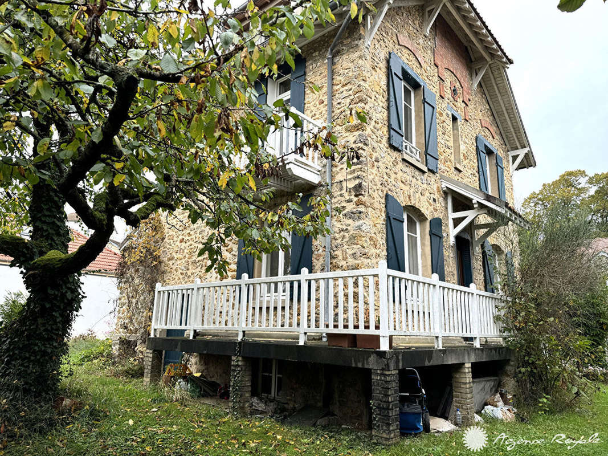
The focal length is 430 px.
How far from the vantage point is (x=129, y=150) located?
10.4ft

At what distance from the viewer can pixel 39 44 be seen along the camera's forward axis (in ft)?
10.5

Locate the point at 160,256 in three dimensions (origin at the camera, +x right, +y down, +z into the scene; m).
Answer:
(-3.62, 0.71, 10.92)

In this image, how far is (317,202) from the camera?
18.5 feet

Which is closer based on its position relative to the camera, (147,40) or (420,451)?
(147,40)

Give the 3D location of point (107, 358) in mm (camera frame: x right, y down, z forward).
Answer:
(-5175, 3428, 11359)

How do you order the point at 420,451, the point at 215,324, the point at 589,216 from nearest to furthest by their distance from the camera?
the point at 420,451 < the point at 215,324 < the point at 589,216

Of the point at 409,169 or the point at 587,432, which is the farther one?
the point at 409,169

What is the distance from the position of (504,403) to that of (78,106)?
7.72 meters

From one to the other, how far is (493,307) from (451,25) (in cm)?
746

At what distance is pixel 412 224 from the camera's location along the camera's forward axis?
29.2ft

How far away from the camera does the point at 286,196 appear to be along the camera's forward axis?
323 inches

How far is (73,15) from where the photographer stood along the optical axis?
8.56 feet

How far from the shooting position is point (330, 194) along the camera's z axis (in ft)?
20.1

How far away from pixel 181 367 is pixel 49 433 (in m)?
3.29

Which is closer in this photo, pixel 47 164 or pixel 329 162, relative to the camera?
pixel 47 164

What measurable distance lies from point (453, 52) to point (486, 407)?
8852mm

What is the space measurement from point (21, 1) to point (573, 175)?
34.6m

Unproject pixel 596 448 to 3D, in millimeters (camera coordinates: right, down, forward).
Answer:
(3562, 2683, 5258)

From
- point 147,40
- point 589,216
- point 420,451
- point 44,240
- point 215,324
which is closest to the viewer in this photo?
point 147,40

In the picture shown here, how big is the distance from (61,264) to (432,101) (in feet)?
26.7

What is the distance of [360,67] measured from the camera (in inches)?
303

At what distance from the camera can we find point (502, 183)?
13.4 m
